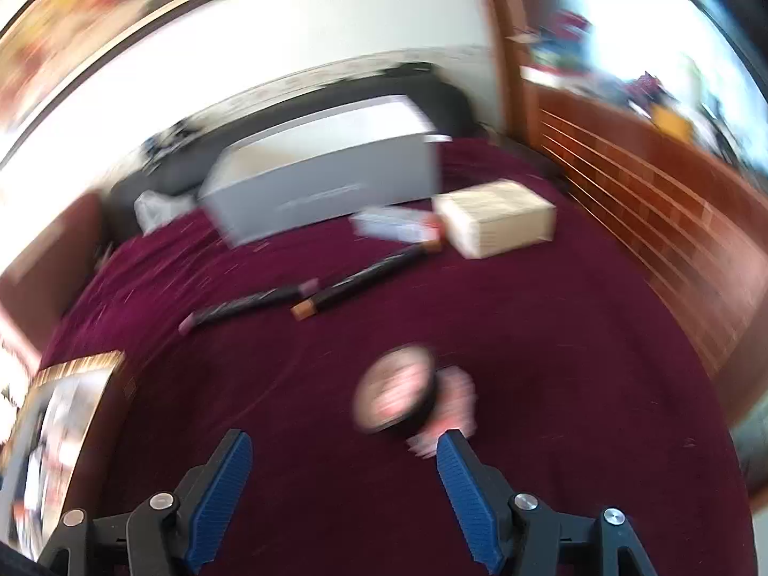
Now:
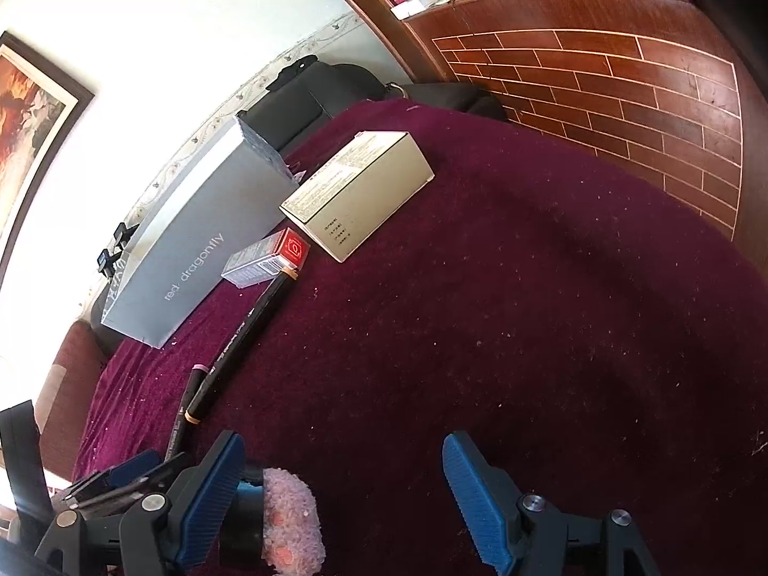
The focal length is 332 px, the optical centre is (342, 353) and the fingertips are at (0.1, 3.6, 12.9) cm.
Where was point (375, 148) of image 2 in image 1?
[529, 201]
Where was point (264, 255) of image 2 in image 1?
[414, 222]
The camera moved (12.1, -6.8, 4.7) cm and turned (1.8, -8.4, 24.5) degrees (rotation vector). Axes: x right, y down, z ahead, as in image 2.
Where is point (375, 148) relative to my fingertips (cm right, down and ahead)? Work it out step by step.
In image 1: (529, 201)
Lens distortion: too large to triangulate
Depth by eye ≈ 20.3 cm
Right of the camera ≈ 2.4 cm
Down from the camera ≈ -14.6 cm
Offset = (right, down, depth) - fingertips = (2.4, -14.6, 20.3) - (0.1, 3.6, 12.9) = (2.3, -18.2, 7.4) cm
Between the fingers? no
